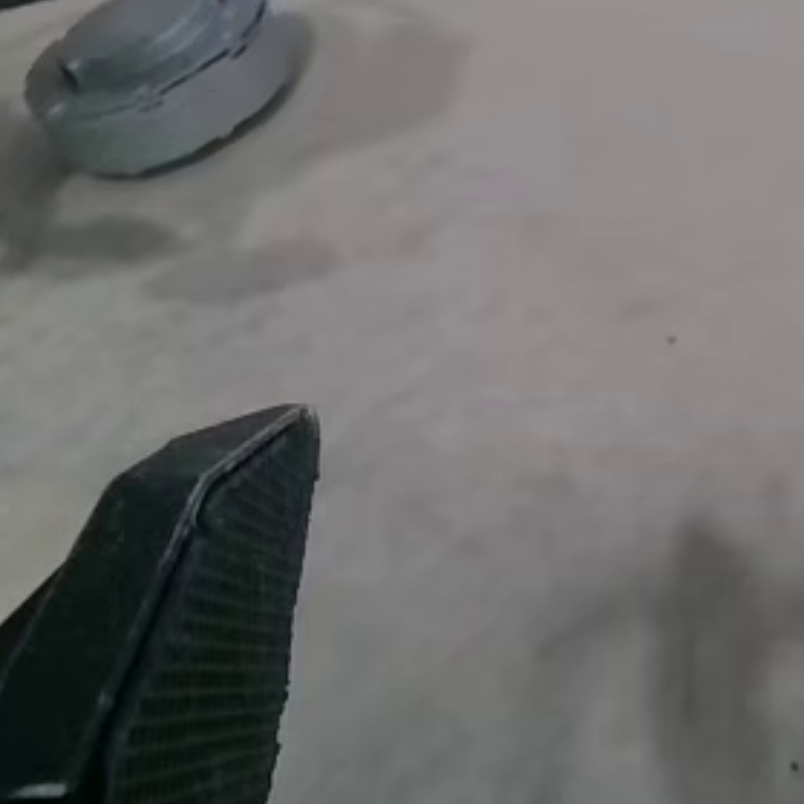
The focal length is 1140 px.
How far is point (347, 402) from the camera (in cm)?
26.8
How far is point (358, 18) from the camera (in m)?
0.406
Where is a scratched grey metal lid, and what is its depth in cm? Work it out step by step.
Position in the image: (168, 70)
Edges: (50, 137), (270, 11)
Size in the image = sqrt((270 - 50)^2 + (137 - 11)^2) = 254 px
Physical size ≈ 8.2 cm
Distance = focal length * physical size / size in the image = 1140 * 8.2 / 254 = 36.8 cm
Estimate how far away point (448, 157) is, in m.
0.329
